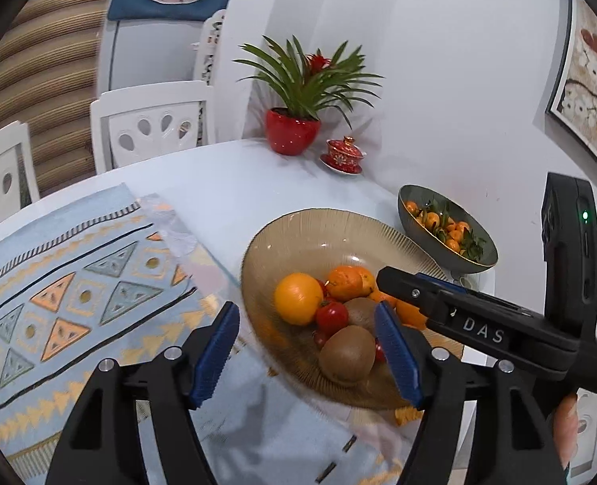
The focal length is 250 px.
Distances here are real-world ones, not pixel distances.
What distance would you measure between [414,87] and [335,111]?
0.25 metres

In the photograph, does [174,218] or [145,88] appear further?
[145,88]

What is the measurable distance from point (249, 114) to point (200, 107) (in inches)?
5.92

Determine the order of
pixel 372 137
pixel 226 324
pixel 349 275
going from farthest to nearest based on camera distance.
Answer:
pixel 372 137, pixel 349 275, pixel 226 324

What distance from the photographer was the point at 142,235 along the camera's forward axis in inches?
11.38

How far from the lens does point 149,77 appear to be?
0.71 meters

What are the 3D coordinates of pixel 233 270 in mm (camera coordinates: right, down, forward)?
(-85, 36, 311)

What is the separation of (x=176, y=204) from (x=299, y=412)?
0.36m

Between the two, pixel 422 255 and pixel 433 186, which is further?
pixel 433 186

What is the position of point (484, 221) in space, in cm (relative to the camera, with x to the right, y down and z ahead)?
(48.1, -5.6, 50.3)

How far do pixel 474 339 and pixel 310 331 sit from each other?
0.667 ft

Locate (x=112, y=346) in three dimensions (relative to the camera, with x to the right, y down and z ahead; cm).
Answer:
(-18.8, 10.4, 17.9)

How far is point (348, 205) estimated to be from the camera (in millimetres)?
525

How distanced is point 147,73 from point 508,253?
141.2 centimetres

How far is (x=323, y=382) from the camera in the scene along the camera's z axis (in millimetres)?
210

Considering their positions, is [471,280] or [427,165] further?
[427,165]

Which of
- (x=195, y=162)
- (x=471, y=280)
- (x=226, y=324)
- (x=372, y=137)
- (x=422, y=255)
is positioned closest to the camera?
(x=226, y=324)

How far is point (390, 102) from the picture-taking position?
0.55 metres

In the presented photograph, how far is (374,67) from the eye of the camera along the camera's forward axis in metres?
0.53

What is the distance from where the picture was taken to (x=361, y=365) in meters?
0.20

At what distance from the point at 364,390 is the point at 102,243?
0.37 m

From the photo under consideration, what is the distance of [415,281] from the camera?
0.461 feet

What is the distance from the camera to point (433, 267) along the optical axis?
313mm
